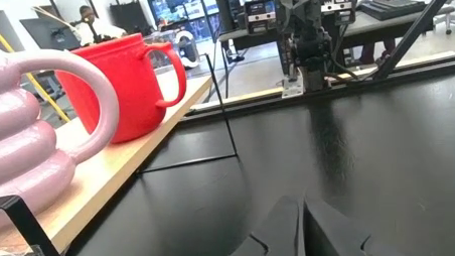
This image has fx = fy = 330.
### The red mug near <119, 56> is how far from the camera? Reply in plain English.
The distance from the camera to the red mug near <119, 56> is 11.3 in.

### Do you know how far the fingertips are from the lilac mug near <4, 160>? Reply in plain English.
Measured at the fingertips, my distance to the lilac mug near <4, 160> is 7.7 in.

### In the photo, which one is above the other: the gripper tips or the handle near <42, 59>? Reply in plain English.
The handle near <42, 59> appears above the gripper tips in the photo.

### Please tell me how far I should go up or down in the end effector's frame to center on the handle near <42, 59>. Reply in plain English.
Aligning the fingers with the handle near <42, 59>, as seen in the wrist camera, takes a vertical move of 1.6 in up.

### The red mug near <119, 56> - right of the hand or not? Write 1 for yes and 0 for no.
0

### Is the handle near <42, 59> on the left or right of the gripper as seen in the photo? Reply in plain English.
For alignment with the handle near <42, 59>, the direction of travel is left.

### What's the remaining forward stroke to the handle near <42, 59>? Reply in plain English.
Along the tool axis, the handle near <42, 59> sits beyond the tool tip by 5.4 in.

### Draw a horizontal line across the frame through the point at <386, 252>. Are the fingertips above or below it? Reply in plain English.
In the frame, the fingertips are above the point at <386, 252>.

